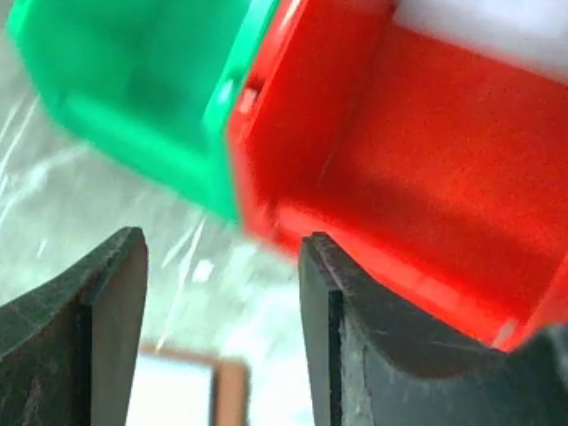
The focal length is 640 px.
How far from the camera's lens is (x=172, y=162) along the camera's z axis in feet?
0.878

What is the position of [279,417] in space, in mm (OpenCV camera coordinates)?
(-3, 91, 292)

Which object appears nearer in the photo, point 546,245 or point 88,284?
point 88,284

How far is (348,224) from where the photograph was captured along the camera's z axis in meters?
0.247

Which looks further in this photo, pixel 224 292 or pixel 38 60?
pixel 224 292

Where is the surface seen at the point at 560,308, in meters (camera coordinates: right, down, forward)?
(0.074, 0.025, 0.177)

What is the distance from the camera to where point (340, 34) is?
0.784 feet

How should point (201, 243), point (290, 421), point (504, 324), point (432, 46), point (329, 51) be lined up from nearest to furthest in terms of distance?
point (504, 324)
point (329, 51)
point (432, 46)
point (290, 421)
point (201, 243)

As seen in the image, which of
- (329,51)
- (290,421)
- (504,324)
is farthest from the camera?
(290,421)

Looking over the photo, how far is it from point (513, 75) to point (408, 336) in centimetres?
19.6

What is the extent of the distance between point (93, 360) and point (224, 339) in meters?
0.203

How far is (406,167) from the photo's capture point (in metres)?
0.268

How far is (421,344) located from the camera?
0.268ft

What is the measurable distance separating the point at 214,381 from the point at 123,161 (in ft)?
0.366

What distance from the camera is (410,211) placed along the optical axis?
0.268m

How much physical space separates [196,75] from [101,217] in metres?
0.092

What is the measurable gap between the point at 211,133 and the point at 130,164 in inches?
3.17

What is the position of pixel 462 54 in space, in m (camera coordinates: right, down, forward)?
(0.072, -0.065, 0.260)

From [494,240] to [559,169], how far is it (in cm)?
3.6

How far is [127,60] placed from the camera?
320mm

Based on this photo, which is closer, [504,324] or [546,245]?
[504,324]

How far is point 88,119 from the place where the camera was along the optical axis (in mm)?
285

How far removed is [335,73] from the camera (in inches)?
9.88
